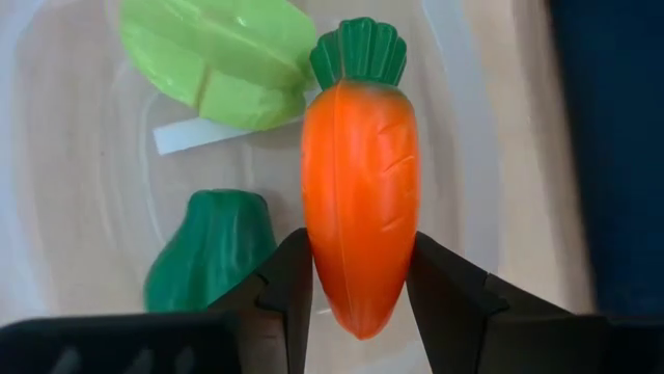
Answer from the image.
### Find a carrot. Give the pixel, then the depth in inches.
(359, 208), 3.6 in

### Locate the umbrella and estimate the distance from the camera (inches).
I don't see the umbrella anywhere in the frame.

### Length of the straight line joining pixel (607, 159) and the tub at (73, 187) (inches)?
Around 9.5 in

